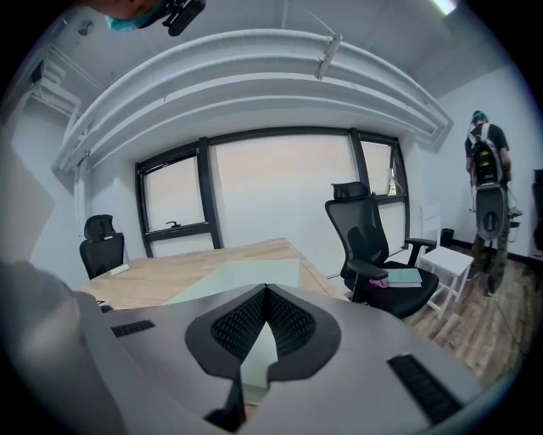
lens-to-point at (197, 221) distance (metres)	1.144
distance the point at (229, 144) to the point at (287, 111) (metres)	0.609
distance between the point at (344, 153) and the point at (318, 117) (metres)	0.479
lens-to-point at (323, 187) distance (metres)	1.208
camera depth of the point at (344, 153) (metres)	1.199
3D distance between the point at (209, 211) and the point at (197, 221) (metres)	0.194
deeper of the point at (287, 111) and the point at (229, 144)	point at (229, 144)
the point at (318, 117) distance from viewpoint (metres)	0.967
